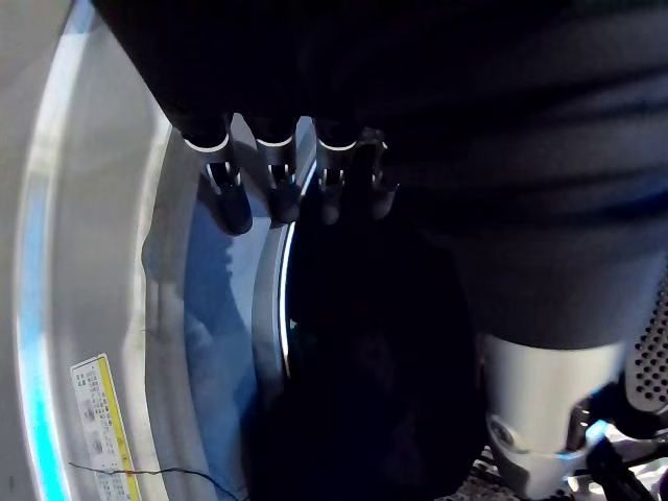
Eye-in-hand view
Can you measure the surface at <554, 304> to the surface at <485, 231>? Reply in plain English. From the surface at <554, 304> to the surface at <485, 231> it is 20 mm.
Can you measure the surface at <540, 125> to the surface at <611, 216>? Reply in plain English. From the surface at <540, 125> to the surface at <611, 216> it is 20 mm.
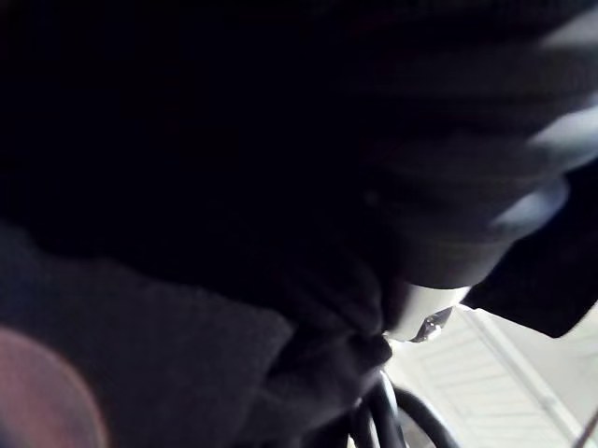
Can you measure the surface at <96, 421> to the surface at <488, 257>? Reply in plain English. From the surface at <96, 421> to the surface at <488, 257> it is 119 mm.
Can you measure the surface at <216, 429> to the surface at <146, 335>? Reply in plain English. From the surface at <216, 429> to the surface at <146, 335> it is 35 mm.
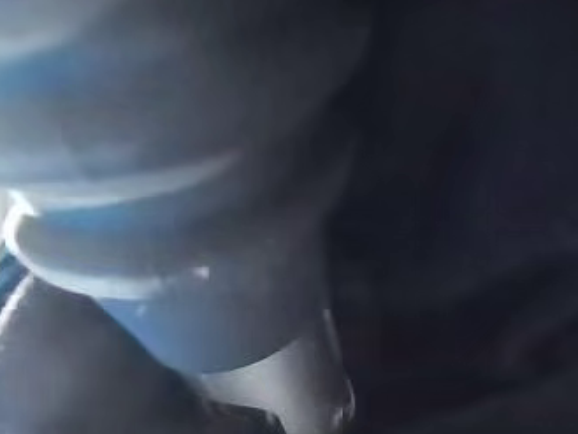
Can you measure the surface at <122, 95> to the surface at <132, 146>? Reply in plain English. From the surface at <122, 95> to the surface at <132, 146> it is 3 mm.
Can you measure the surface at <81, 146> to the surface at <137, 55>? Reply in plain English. From the surface at <81, 146> to the surface at <137, 55> it is 7 mm.
